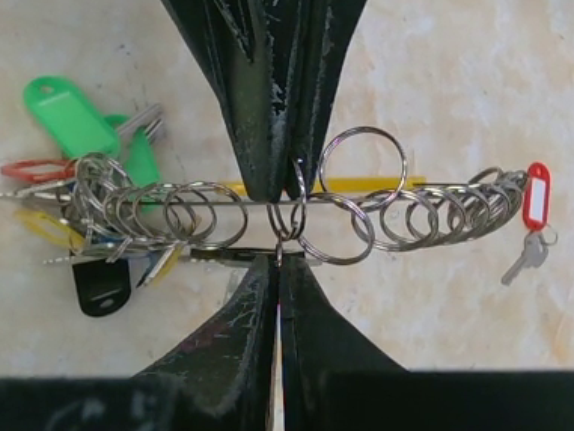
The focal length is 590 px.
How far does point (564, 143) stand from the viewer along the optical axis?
0.43 metres

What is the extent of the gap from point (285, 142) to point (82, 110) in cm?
13.9

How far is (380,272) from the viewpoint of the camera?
337 mm

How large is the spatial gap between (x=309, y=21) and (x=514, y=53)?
1.096 feet

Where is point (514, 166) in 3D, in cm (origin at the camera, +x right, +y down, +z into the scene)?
(15.7, -3.4, 40.2)

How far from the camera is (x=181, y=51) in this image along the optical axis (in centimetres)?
27.6

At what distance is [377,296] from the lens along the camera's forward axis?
0.34 meters

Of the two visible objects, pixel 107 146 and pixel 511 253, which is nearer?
pixel 107 146

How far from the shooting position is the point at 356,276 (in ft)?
1.08

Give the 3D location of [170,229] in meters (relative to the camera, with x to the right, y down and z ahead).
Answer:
(-0.033, 0.004, 0.169)

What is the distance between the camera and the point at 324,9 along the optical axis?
116mm

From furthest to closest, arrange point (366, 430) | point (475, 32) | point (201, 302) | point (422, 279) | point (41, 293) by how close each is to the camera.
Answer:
point (475, 32) > point (422, 279) > point (201, 302) > point (41, 293) > point (366, 430)

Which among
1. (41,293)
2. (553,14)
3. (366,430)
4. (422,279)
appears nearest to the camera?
(366,430)

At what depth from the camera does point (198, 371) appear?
8.0cm

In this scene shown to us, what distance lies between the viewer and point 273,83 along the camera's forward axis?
121 millimetres

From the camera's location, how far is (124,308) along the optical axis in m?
0.26

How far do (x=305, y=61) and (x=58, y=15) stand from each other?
0.17 meters

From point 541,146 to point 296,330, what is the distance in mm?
377

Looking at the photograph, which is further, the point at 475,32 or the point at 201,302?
the point at 475,32

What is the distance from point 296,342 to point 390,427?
5.9 centimetres

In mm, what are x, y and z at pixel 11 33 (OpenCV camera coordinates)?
(-112, -74, 238)

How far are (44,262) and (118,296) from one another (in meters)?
0.03
